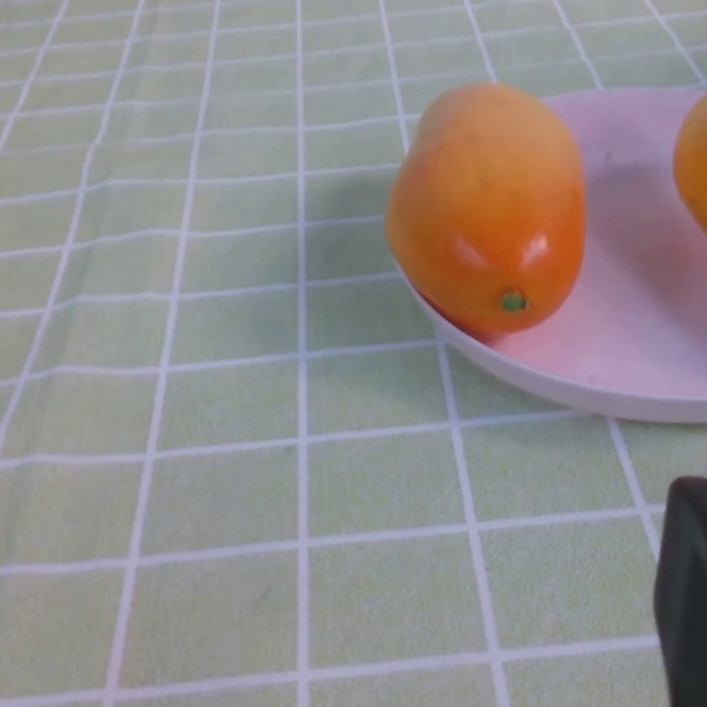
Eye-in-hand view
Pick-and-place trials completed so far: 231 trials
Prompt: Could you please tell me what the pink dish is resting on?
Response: The pink dish is resting on a green cloth with a pattern of white lines.

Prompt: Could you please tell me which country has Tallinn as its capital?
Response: Estonia

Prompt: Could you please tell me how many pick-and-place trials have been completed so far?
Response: 231 trials

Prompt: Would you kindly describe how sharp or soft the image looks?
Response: The image looks somewhat soft, with little fine detail.

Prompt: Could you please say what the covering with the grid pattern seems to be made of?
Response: It seems to be made of fabric.

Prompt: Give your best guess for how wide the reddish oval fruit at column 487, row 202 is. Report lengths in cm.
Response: 6.6 cm

